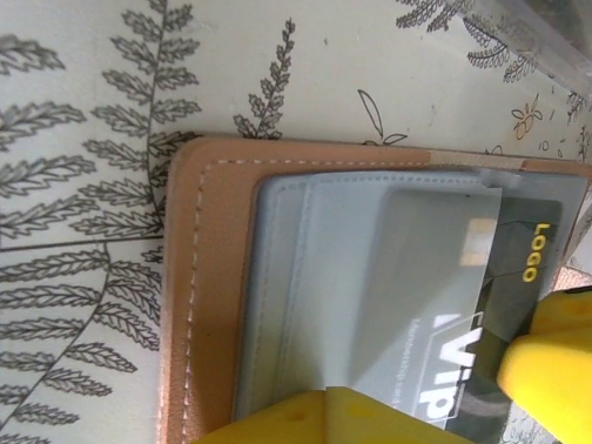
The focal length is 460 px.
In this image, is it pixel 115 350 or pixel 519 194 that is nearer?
pixel 115 350

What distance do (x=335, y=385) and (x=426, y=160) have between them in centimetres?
5.1

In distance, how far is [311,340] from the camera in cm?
8.4

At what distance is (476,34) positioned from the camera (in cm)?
10.0

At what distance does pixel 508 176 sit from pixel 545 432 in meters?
0.272

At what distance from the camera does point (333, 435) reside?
69mm

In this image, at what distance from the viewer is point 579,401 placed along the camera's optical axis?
3.94 inches

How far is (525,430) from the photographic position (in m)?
0.256

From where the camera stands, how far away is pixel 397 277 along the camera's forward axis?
93 millimetres

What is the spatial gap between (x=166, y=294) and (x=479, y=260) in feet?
0.242

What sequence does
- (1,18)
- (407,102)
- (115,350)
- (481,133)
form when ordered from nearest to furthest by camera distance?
(1,18)
(115,350)
(407,102)
(481,133)

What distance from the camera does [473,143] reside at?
113 millimetres

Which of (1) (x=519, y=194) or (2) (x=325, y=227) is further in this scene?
(1) (x=519, y=194)

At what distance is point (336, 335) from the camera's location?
0.088m

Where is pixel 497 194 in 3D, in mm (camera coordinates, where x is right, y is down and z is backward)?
(47, -6, -105)

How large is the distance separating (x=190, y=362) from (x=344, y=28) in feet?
0.195

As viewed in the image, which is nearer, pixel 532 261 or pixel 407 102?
pixel 407 102

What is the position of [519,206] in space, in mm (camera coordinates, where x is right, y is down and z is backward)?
(55, -4, -109)

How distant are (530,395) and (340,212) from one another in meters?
0.076

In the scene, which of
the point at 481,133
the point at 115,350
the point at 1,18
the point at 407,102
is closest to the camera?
the point at 1,18

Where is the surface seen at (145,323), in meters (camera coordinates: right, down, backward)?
(-0.023, 0.016, -0.070)

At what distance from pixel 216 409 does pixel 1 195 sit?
4.8cm

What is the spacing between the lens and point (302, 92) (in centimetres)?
7.5
